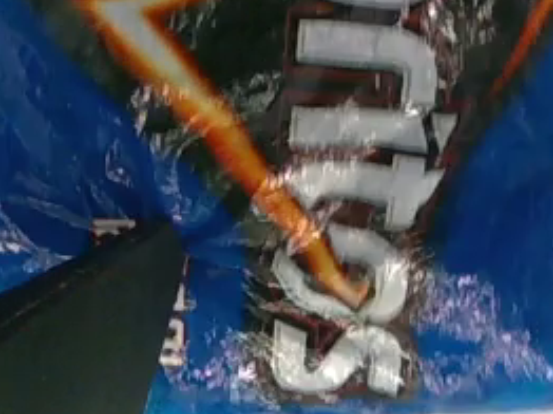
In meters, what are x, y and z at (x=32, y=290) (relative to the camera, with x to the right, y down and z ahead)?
(-0.032, 0.011, 0.119)

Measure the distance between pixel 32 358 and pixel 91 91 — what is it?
0.050 meters

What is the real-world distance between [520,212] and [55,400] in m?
0.088

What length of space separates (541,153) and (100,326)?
82 millimetres

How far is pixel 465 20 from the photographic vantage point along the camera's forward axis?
13.5 cm

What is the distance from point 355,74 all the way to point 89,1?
0.143 feet

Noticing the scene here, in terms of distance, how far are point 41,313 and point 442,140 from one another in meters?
0.072

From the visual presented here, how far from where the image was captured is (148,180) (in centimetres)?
14.7

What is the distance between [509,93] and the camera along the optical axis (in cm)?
14.3

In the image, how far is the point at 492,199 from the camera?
153 millimetres

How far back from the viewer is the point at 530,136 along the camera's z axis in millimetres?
148

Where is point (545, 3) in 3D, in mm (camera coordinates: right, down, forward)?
(47, -36, 136)

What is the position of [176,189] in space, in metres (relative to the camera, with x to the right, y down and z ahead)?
(-0.017, -0.003, 0.148)

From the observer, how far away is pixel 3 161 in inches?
5.83

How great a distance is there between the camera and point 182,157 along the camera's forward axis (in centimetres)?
14.5

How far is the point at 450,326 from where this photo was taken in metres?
0.162

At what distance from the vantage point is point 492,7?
0.135 metres

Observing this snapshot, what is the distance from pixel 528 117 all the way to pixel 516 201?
0.057 ft
